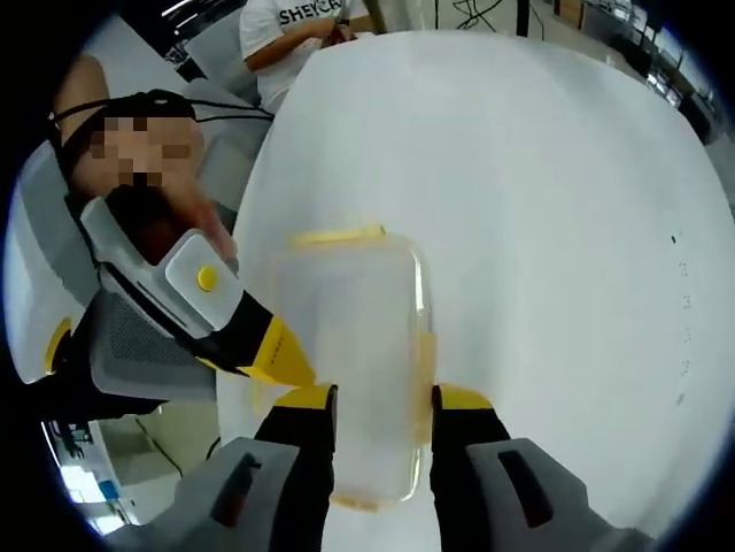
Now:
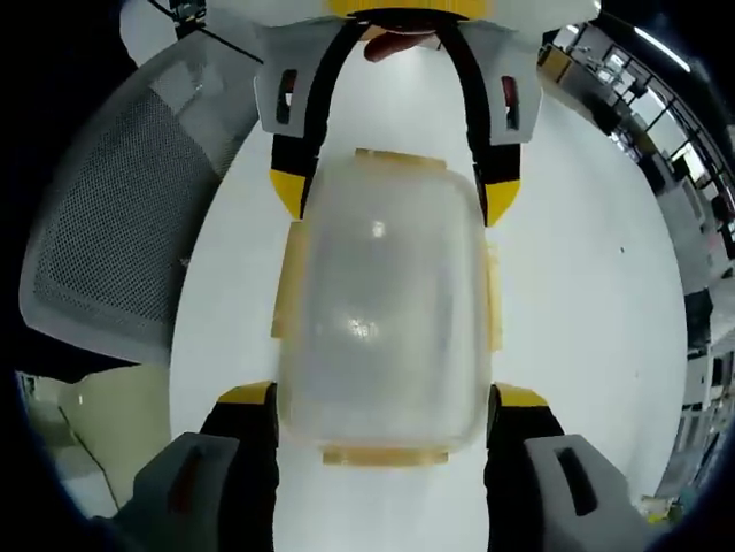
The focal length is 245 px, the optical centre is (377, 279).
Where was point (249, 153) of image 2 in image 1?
[246, 214]
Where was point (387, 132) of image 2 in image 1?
[365, 160]
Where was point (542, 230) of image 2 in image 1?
[560, 244]
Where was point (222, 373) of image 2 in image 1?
[250, 408]
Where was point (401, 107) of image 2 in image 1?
[381, 121]
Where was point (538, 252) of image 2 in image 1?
[551, 277]
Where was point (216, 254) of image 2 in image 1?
hidden
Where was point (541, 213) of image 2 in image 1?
[560, 219]
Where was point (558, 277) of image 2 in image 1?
[579, 305]
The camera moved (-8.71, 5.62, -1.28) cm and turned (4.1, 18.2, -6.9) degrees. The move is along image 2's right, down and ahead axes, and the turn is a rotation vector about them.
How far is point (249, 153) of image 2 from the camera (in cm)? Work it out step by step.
Match in image 1: (246, 214)
Lens distortion: too large to triangulate
Estimated depth ≈ 22.9 cm
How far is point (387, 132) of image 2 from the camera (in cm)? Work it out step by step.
Match in image 1: (365, 160)
Lens distortion: too large to triangulate
Estimated depth ≈ 25.0 cm
